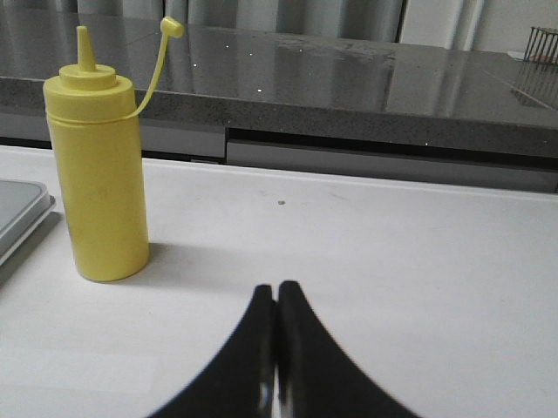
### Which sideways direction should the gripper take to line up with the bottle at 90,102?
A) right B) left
B

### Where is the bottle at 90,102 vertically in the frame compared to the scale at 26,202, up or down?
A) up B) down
A

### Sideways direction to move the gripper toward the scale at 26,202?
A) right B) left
B

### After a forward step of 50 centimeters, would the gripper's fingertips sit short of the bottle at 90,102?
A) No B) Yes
A

